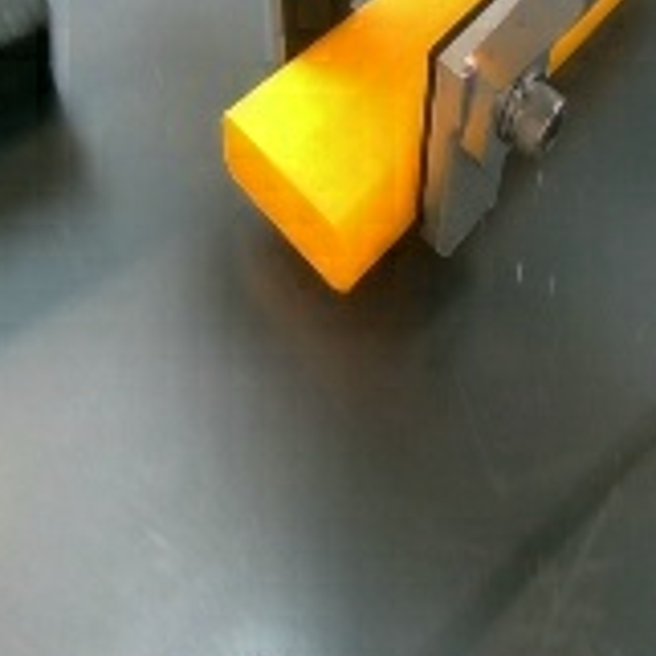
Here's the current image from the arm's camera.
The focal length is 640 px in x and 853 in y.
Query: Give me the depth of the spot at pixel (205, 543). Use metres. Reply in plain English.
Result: Relative to the camera, the spot at pixel (205, 543) sits at a depth of 0.121m.
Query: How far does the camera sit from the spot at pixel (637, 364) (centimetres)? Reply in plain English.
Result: From where the picture was taken, the spot at pixel (637, 364) is about 13.8cm away.
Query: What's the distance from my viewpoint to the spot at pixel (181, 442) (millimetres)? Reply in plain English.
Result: The range from the camera to the spot at pixel (181, 442) is 129mm.
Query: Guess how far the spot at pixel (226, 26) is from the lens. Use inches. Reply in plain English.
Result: The range from the camera to the spot at pixel (226, 26) is 7.2in.
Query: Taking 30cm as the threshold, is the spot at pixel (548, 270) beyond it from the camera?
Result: no
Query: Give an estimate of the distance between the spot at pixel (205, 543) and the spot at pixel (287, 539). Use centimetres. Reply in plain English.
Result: Taking depth into account, the spot at pixel (205, 543) and the spot at pixel (287, 539) are 1.5cm apart.
